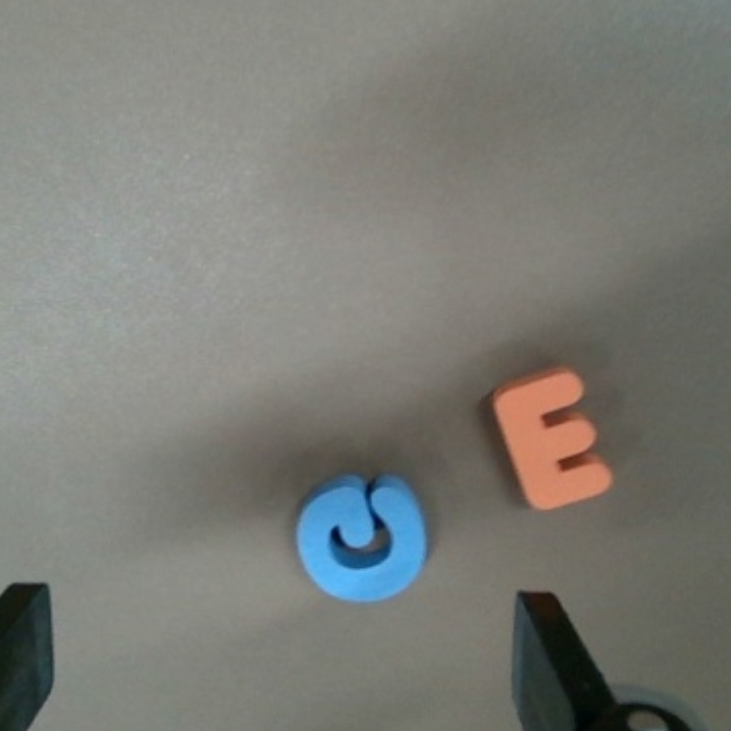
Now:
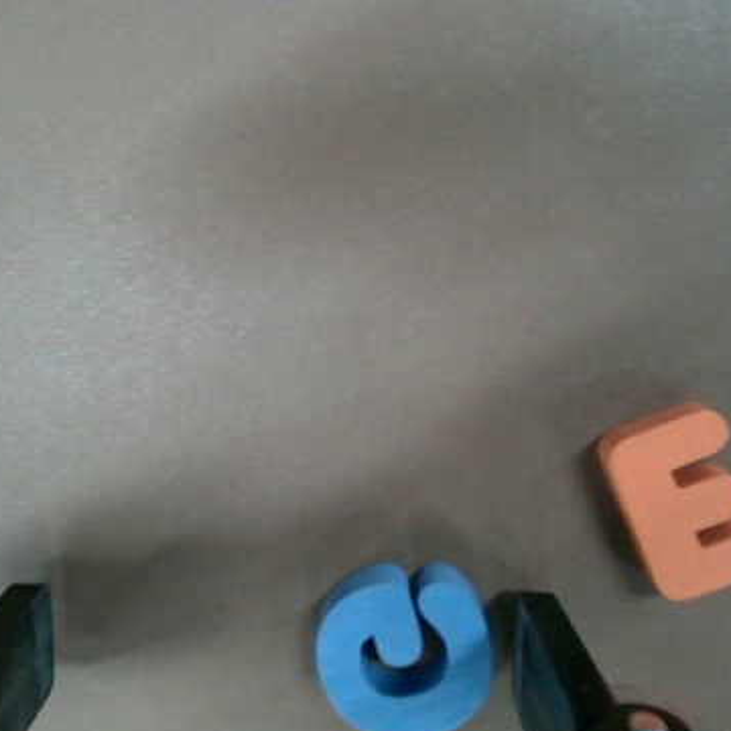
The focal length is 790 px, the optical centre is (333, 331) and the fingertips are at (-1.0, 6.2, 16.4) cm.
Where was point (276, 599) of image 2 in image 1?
[267, 496]
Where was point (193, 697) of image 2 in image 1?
[202, 566]
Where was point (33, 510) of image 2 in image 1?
[82, 423]
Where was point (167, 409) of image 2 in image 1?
[181, 354]
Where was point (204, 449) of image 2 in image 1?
[209, 383]
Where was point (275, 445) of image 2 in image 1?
[260, 383]
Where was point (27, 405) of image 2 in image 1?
[80, 346]
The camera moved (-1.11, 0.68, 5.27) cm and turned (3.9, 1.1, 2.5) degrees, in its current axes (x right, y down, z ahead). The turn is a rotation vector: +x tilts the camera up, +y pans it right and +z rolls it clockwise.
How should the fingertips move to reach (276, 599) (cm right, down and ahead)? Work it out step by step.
In image 1: (267, 496)
Lens distortion: small
Corrected for the turn = (267, 496) rotated by (-3.9, -1.1, -2.5) degrees = (259, 556)
Disparity in y = 556 - 599 = -43 px
Pixels from centre = 556 - 331 = 225 px
Depth = (focal length * move down - pixels from centre * move ahead) / disparity = (790 * 0.68 - 225 * 5.27) / (-43) = (537.2 - 1185.75) / (-43) = -648.55 / (-43) = 15.1 cm
Right of the camera = (x - centre x) * depth / focal length = (276 - 333) * 15.1 / 790 = -1.1 cm
Down from the camera = (y - centre y) * depth / focal length = (599 - 331) * 15.1 / 790 = 5.1 cm
From the fingertips = (right, down, depth) - fingertips = (-1.1, 5.1, 15.1) - (-1.0, 6.2, 16.4) = (-0.1, -1.1, -1.3) cm
Would closing now pinch that exact spot? maybe
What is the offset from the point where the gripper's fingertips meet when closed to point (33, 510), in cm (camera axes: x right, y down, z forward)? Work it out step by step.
In image 1: (82, 423)
Lens distortion: small
Corrected for the turn = (82, 423) rotated by (-3.9, -1.1, -2.5) degrees = (68, 490)
Disparity in x = 68 - 33 = 35 px
Pixels from centre = 68 - 333 = -265 px
Depth = (focal length * move right - pixels from centre * move ahead) / disparity = (790 * (-1.11) - (-265) * 5.27) / 35 = (-876.9 - (-1396.55)) / 35 = 519.65 / 35 = 14.8 cm
Right of the camera = (x - centre x) * depth / focal length = (33 - 333) * 14.8 / 790 = -5.6 cm
Down from the camera = (y - centre y) * depth / focal length = (510 - 331) * 14.8 / 790 = 3.4 cm
From the fingertips = (right, down, depth) - fingertips = (-5.6, 3.4, 14.8) - (-1.0, 6.2, 16.4) = (-4.6, -2.8, -1.6) cm
Would closing now pinch that exact spot? no
